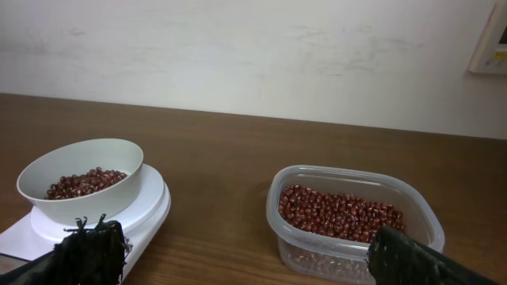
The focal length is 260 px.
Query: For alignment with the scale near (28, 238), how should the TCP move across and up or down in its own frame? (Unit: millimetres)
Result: left: 237, down: 135
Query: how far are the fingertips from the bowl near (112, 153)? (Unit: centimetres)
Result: 30.6
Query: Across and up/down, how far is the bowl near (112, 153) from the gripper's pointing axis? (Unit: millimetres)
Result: left: 186, down: 84
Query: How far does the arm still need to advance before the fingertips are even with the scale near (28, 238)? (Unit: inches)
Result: 5.1
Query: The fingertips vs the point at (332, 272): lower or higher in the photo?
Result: higher
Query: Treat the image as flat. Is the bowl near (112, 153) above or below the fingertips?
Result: above
